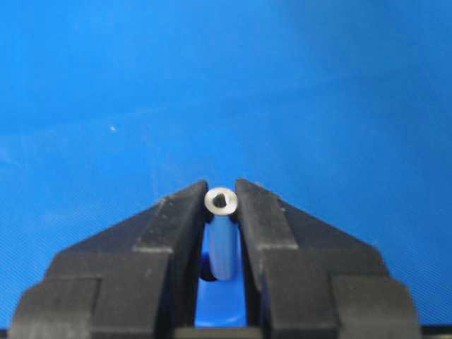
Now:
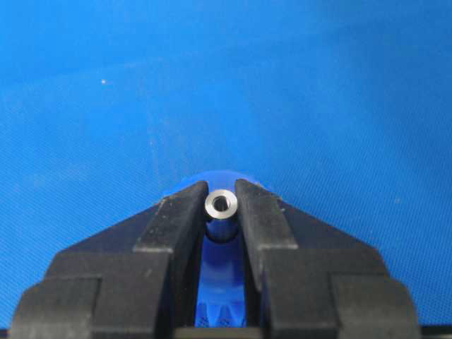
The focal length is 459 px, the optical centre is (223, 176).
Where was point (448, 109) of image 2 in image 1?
[433, 151]
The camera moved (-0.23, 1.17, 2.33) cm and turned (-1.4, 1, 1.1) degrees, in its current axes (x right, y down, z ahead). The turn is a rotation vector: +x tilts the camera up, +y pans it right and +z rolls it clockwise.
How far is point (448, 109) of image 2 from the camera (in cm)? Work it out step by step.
Match in image 1: (433, 151)
Lens distortion: small
Corrected for the turn = (433, 151) rotated by (1.4, -1, -1.1) degrees = (423, 136)
Parallax in y = 136 - 109 = 27 px
Pixels from centre = 136 - 176 = -40 px
Depth = (focal length × move down - pixels from centre × move ahead) / parallax = (459 × 1.17 - (-40) × 2.33) / 27 = (537.03 - (-93.2)) / 27 = 630.23 / 27 = 23.3 cm
